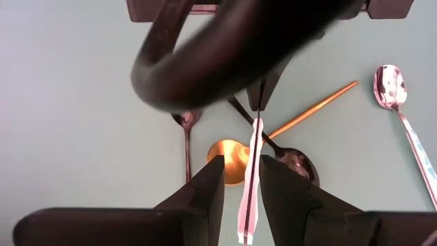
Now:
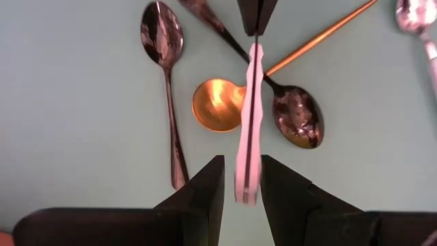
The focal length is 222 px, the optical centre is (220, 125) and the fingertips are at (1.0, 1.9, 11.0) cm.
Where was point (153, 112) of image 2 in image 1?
[173, 163]
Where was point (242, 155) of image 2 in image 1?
[246, 206]
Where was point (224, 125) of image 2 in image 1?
[232, 179]
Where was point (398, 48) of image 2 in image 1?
[379, 120]
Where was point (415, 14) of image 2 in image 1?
[389, 96]
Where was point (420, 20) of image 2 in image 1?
[393, 100]
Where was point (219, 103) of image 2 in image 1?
[229, 160]
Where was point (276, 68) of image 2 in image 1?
[277, 133]
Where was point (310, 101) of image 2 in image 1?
[306, 161]
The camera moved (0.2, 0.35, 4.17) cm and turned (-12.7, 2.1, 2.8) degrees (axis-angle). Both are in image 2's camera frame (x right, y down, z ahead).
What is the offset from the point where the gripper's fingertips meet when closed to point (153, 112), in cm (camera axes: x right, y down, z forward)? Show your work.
Match in image 1: (173, 163)
Lens distortion: small
Corrected for the turn = (173, 163) rotated by (12.7, -2.1, -2.8) degrees = (166, 116)
Shift in x = 166 - 153 = 13 px
Pixels from centre = 166 - 220 = -54 px
Depth = (focal length * move right - pixels from centre * move ahead) / shift = (222 * 0.2 - (-54) * 4.17) / 13 = (44.4 - (-225.18)) / 13 = 269.58 / 13 = 20.7 cm
Right of the camera = (x - centre x) * depth / focal length = (153 - 220) * 20.7 / 222 = -6.2 cm
Down from the camera = (y - centre y) * depth / focal length = (112 - 125) * 20.7 / 222 = -1.2 cm
From the fingertips = (right, down, depth) - fingertips = (-6.2, -1.2, 20.7) - (1.0, 1.9, 11.0) = (-7.2, -3.1, 9.7) cm
If I closed now, would that point be between the fingertips? no
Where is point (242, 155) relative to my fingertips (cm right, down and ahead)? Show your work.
Match in image 1: (246, 206)
Lens distortion: small
Corrected for the turn = (246, 206) rotated by (12.7, -2.1, -2.8) degrees = (239, 152)
Shift in x = 239 - 242 = -3 px, too small to triangulate
Depth by eye: about 10.6 cm
Right of the camera = (x - centre x) * depth / focal length = (242 - 220) * 10.6 / 222 = 1.1 cm
Down from the camera = (y - centre y) * depth / focal length = (155 - 125) * 10.6 / 222 = 1.4 cm
From the fingertips = (right, down, depth) - fingertips = (1.1, 1.4, 10.6) - (1.0, 1.9, 11.0) = (0.1, -0.5, -0.4) cm
If I closed now, would that point be between the fingertips? yes
